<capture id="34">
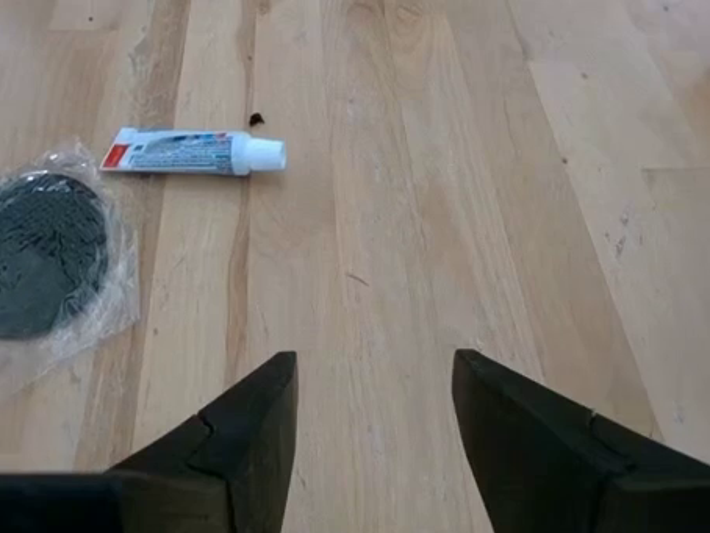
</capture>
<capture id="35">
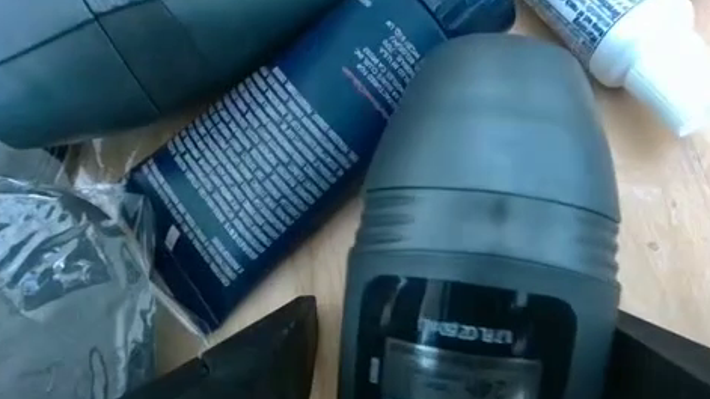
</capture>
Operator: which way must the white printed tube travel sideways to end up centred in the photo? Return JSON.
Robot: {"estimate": "left"}
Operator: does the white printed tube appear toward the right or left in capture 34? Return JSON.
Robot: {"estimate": "left"}
